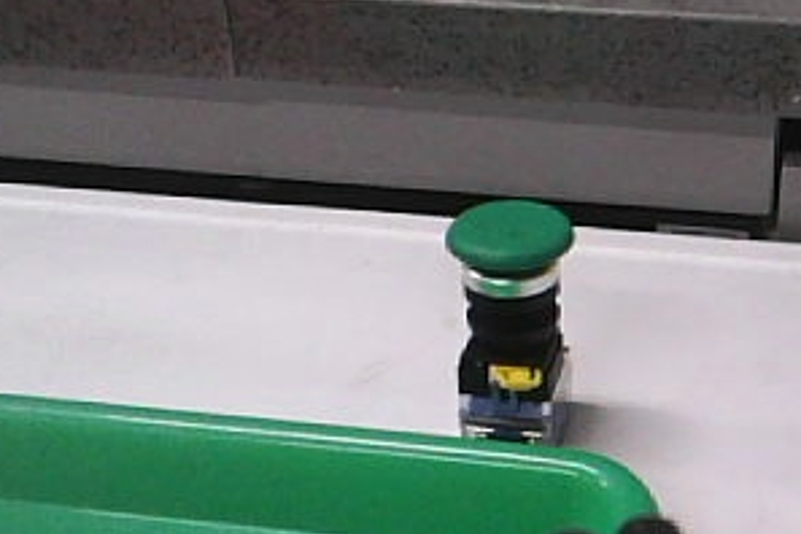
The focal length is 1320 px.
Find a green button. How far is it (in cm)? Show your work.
Position in the image: (513, 235)
Endpoints: (446, 237), (573, 237)
Apparent size = 573 - 446 = 127 px
Real size ~ 3.8 cm
Depth = focal length * real size / apparent size = 1320 * 3.8 / 127 = 39.5 cm
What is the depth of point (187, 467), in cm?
39.4
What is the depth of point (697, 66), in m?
0.513
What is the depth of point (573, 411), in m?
0.447
